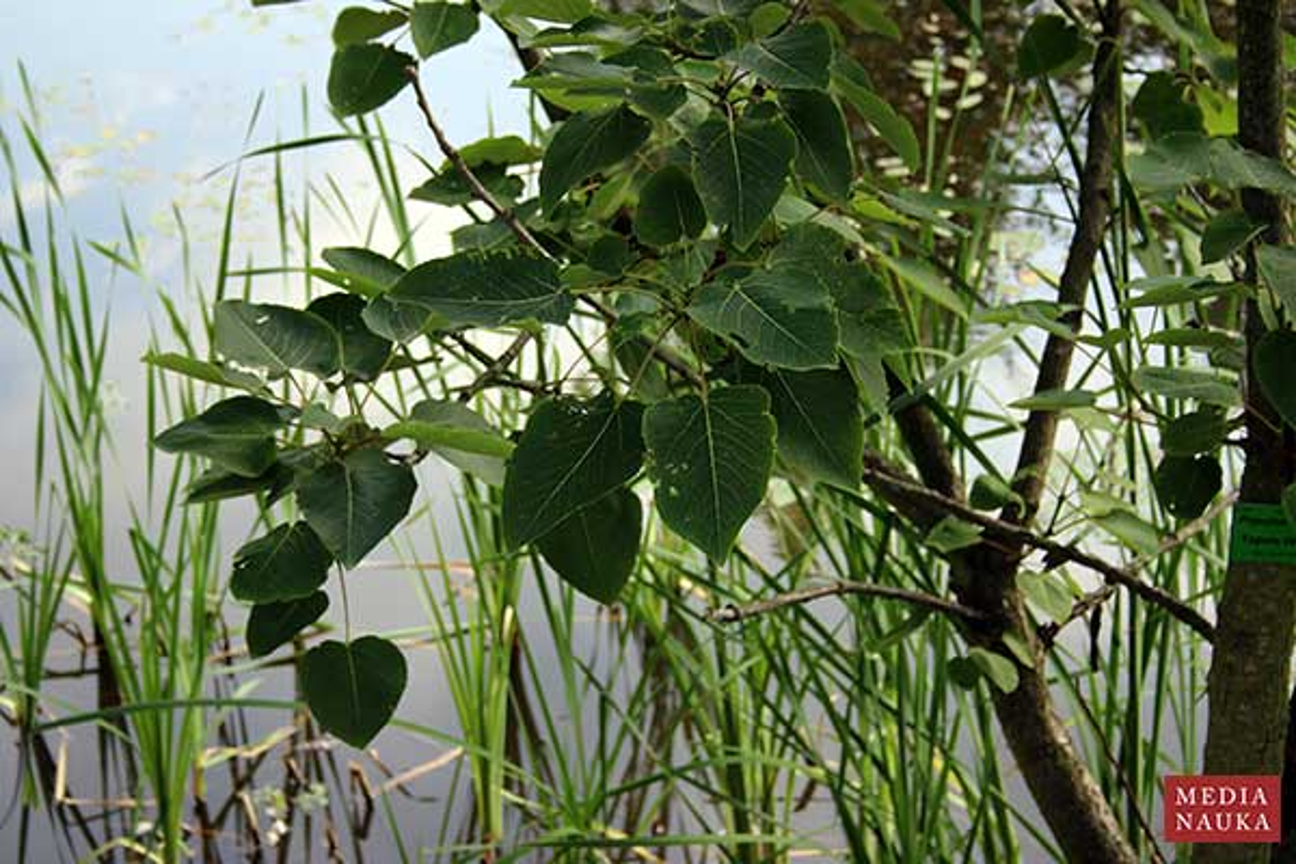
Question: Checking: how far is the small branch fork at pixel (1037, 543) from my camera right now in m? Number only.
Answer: 1.68

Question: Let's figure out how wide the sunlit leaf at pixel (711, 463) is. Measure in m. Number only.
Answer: 0.06

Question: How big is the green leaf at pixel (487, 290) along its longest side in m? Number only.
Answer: 0.10

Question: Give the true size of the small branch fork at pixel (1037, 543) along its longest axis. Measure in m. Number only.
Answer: 0.26

